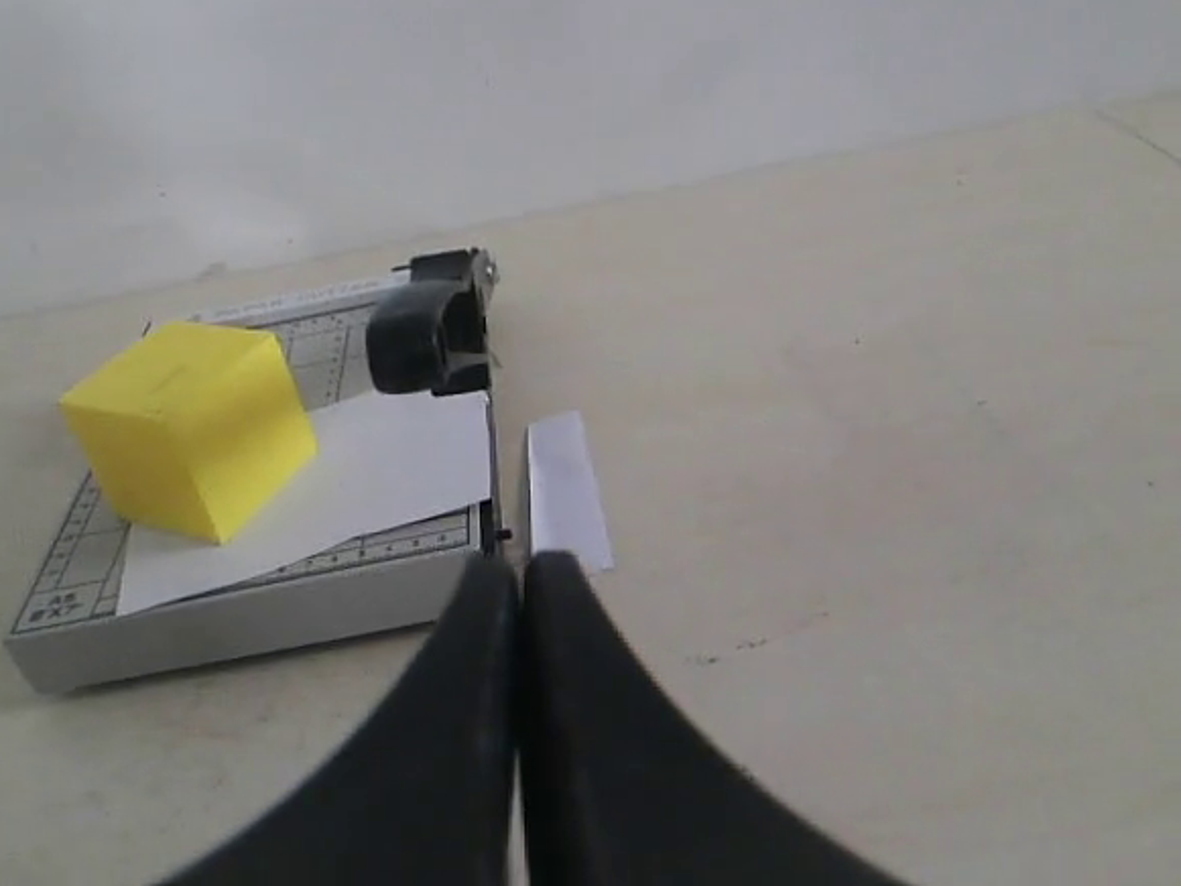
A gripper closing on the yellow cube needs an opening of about 86mm.
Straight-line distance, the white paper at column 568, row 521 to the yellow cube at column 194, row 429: 153mm.
